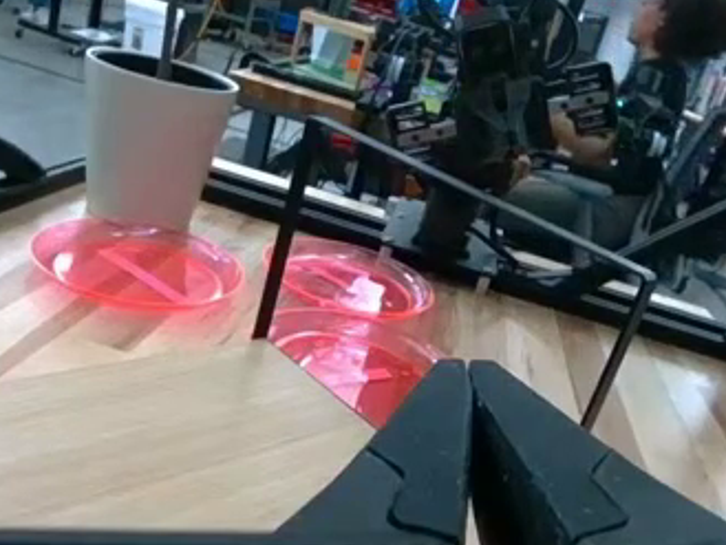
Query: Which is closer to the camera if you compare the spot at pixel <40, 486> and the spot at pixel <694, 307>?
Result: spot at pixel <40, 486>
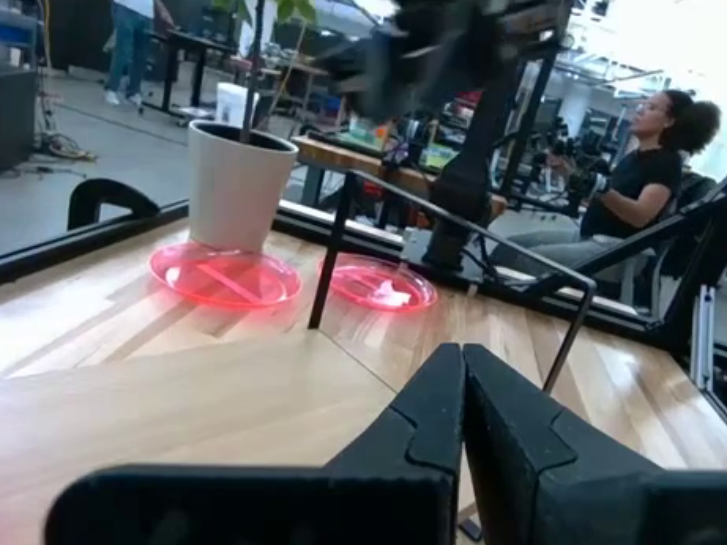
Query: Which is closer to the camera if you compare the spot at pixel <35, 115> and the spot at pixel <142, 159>?
Result: spot at pixel <35, 115>
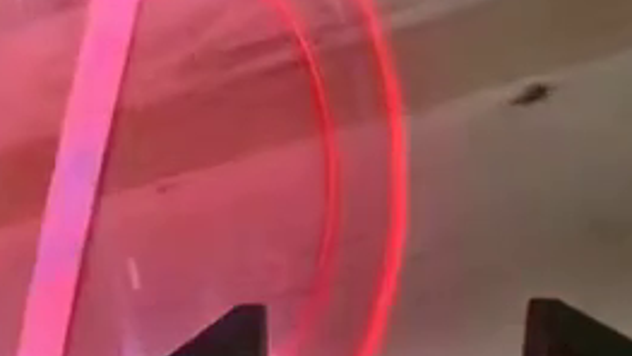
Query: Which is closer to the camera if you compare the spot at pixel <303, 306> and the spot at pixel <44, 294>?
Result: spot at pixel <303, 306>
